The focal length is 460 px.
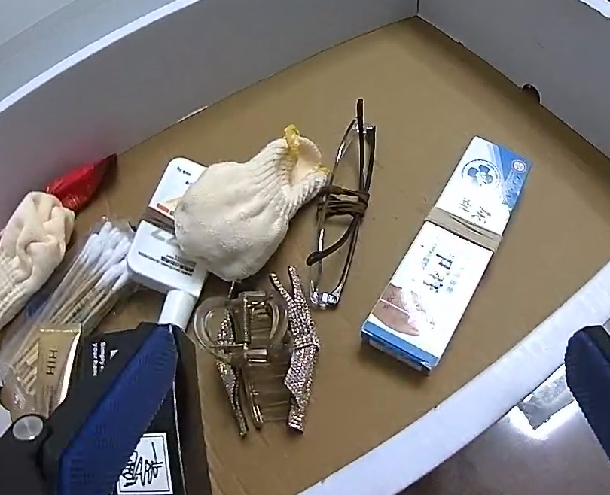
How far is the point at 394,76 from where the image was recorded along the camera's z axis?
0.36m

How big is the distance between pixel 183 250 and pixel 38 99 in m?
0.17

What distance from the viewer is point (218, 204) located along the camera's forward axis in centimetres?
25.9

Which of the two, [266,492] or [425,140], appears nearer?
[266,492]

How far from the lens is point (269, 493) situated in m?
0.23

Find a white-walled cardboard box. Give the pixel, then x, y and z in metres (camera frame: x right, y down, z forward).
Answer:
(510, 378), at (0.068, 0.046, 0.141)

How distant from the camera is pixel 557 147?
0.987ft

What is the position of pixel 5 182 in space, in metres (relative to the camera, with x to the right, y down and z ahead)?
(-0.249, -0.044, 0.319)

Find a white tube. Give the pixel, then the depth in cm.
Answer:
(164, 265), 27.5 cm

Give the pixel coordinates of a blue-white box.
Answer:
(451,249)

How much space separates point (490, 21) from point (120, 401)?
0.38 metres

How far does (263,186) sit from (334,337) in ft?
0.32

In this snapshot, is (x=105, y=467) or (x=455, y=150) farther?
(x=455, y=150)

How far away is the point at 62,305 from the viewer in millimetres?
280

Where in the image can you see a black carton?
[150,444]

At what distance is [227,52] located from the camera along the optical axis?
33.9 cm

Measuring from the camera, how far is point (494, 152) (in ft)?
0.92

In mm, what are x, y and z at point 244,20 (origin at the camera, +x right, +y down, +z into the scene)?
(-51, -174, 325)

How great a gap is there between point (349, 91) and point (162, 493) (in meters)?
0.32

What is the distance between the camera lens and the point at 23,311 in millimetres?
286

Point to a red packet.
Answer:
(82,177)

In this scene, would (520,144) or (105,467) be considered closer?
(105,467)
